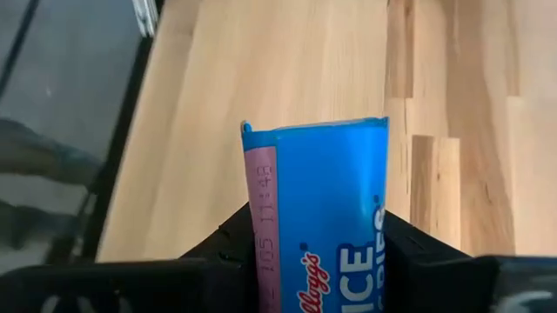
depth at the surface at (487, 246)	250 millimeters
dist the light blue cereal box near (318, 208) to the surface at (117, 209)	316 millimeters
the light blue cereal box near (318, 208) range from camera	62 millimeters
larger camera distance the surface at (117, 209) or the surface at (350, 111)	The surface at (117, 209)
extra depth of the surface at (467, 83) over the surface at (343, 269)	227 millimeters
the surface at (493, 64) range from camera	290 millimeters
camera range to the surface at (461, 135)	277 millimeters
Euclidean the surface at (343, 269)–the surface at (467, 83)	304 millimeters
